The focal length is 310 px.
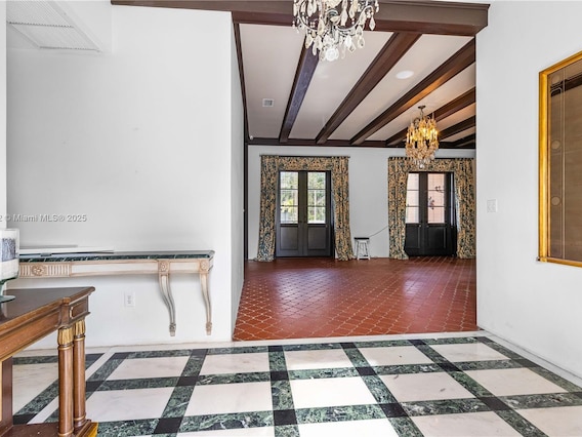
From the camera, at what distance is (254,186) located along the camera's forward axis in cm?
793

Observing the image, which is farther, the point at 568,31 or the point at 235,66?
the point at 235,66

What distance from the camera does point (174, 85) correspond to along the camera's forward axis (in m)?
2.78

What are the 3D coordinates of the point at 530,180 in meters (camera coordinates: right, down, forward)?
(1.98, -0.32, 2.66)

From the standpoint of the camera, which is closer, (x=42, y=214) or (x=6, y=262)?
(x=6, y=262)

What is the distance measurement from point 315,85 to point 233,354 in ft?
12.2

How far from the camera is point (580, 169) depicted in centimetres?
230

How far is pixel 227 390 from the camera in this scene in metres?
2.06

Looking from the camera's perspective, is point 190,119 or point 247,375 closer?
point 247,375

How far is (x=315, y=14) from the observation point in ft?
9.65

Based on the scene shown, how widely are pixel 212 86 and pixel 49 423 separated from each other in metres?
2.58

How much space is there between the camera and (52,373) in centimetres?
225

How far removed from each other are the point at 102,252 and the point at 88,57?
170 centimetres

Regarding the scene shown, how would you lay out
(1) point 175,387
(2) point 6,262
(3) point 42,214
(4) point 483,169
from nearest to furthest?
1. (2) point 6,262
2. (1) point 175,387
3. (3) point 42,214
4. (4) point 483,169

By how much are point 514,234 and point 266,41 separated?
311 cm

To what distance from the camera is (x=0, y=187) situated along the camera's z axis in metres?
1.50

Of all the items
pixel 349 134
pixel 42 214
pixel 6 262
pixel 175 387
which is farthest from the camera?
pixel 349 134

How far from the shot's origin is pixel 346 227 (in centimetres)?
794

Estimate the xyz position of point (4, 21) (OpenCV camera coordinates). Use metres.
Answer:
(-1.40, -0.96, 1.50)

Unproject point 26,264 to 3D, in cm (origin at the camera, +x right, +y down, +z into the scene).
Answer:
(-193, 33, 224)

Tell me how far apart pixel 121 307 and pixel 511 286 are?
3454 mm

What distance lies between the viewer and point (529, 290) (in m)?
2.67

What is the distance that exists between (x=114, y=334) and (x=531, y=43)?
428 centimetres
